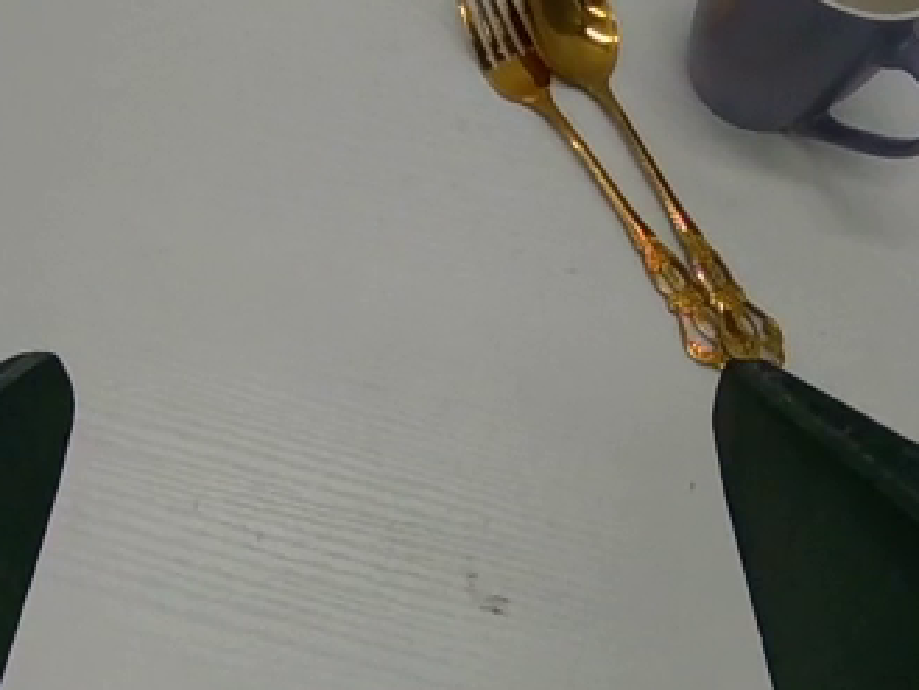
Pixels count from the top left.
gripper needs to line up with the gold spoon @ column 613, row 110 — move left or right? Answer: right
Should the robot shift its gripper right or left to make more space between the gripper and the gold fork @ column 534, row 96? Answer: left
